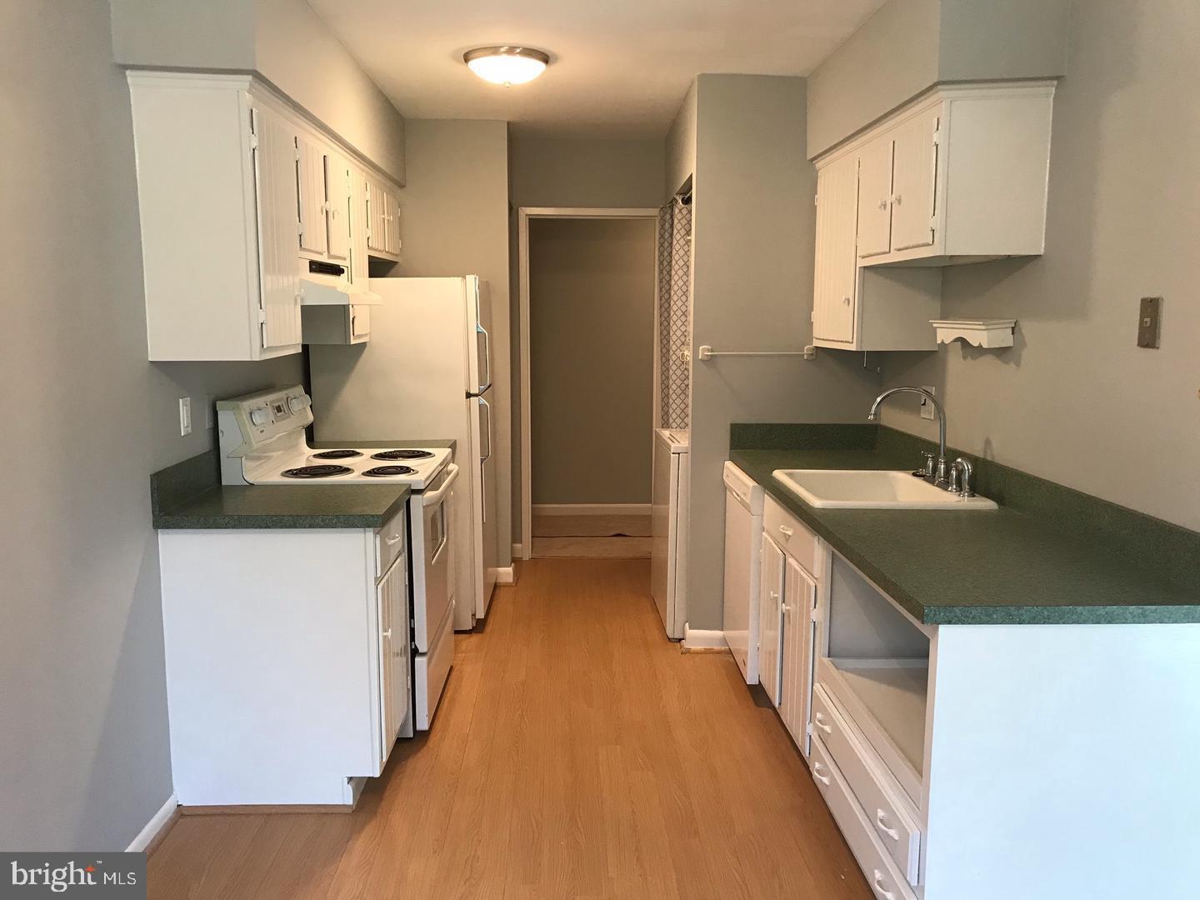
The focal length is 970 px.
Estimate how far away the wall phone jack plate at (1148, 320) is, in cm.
226.4
